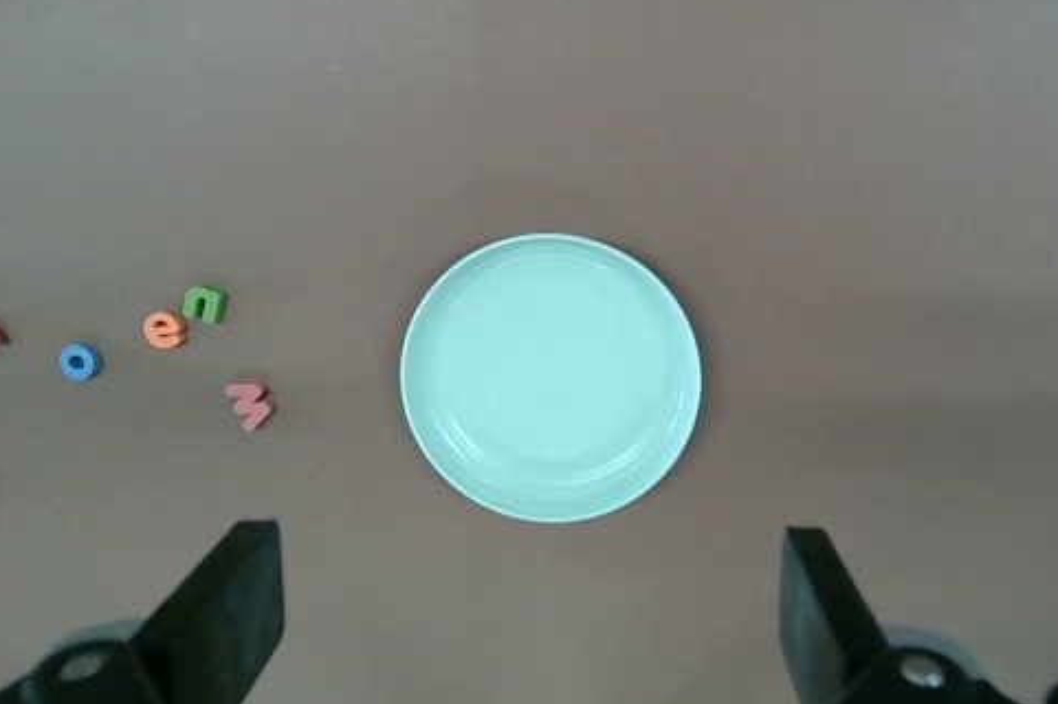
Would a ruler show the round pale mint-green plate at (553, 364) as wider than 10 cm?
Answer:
yep
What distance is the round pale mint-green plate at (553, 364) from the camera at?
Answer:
22.8 in
